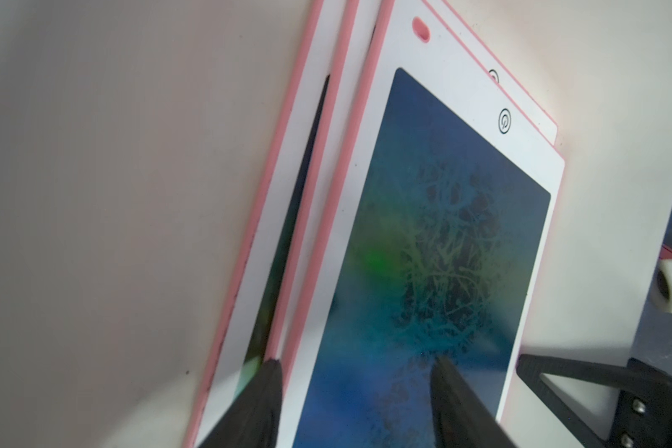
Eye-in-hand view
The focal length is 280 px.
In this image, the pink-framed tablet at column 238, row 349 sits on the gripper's left.
